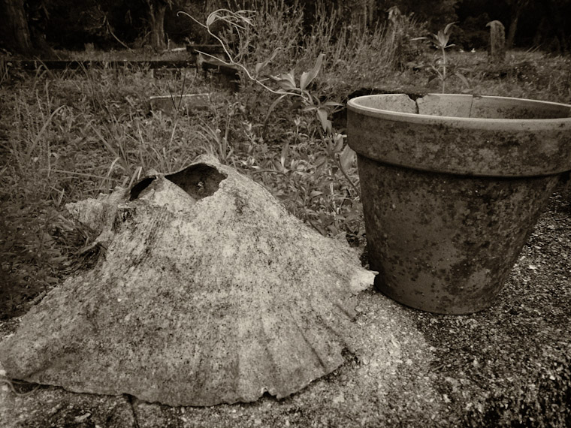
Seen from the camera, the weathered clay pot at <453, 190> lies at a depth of 33.7 cm.
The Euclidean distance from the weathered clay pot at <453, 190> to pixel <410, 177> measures 2.9 cm.
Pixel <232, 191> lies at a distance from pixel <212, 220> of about 2.6 cm.
